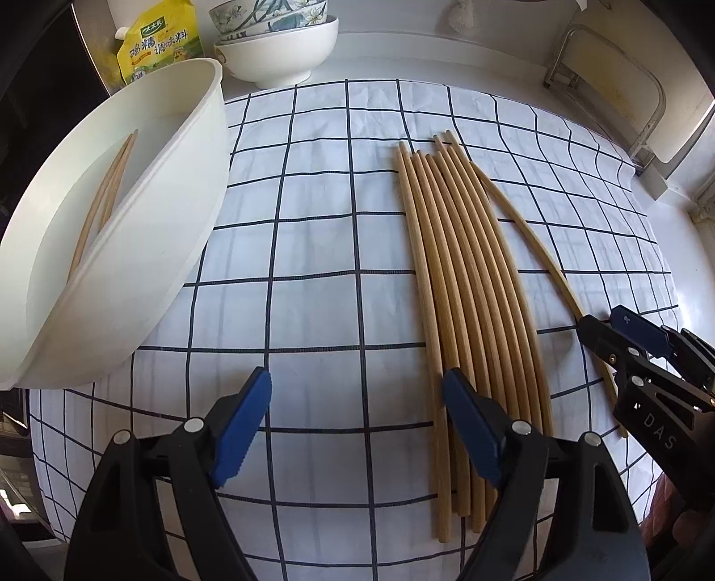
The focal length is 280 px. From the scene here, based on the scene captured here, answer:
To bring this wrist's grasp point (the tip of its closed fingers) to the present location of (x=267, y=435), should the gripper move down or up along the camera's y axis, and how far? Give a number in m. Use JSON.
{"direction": "down", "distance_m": 0.031}

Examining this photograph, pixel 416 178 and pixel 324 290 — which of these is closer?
pixel 324 290

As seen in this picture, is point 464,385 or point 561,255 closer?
point 464,385

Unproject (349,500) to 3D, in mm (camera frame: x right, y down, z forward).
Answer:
(-4, 95, 104)

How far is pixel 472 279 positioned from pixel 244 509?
173 millimetres

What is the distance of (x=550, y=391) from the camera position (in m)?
0.122

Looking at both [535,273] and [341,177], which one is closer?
[535,273]

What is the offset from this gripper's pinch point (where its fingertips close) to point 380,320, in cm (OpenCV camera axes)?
(1.2, -2.4, 0.5)

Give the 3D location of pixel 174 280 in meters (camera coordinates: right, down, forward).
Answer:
(-0.097, -0.010, 0.122)

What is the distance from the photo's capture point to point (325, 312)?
0.449 feet

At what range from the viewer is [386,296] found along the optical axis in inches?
5.50

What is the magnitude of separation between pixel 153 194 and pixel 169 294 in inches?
2.44

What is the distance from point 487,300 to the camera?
0.137m

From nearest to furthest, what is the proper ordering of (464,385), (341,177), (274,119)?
(464,385), (341,177), (274,119)

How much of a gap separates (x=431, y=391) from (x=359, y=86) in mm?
252

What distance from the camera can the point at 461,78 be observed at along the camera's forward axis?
25.6cm

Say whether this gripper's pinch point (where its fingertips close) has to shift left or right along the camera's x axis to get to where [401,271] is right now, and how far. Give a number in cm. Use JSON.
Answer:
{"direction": "right", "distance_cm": 2.4}

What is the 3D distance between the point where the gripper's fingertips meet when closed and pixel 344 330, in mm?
21

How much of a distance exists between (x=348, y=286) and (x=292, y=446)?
85mm

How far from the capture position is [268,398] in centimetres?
11.2

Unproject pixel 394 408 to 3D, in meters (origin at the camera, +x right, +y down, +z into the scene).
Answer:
(0.018, 0.051, 0.121)

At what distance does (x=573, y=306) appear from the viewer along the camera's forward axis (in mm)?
138

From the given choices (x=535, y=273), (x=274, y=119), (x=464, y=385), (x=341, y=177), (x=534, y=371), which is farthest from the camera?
(x=274, y=119)

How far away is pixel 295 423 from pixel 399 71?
380 millimetres

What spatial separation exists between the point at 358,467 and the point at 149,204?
0.144 meters

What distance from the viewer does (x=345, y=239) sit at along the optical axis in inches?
5.99

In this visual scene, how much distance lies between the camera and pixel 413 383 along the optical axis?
0.410 ft
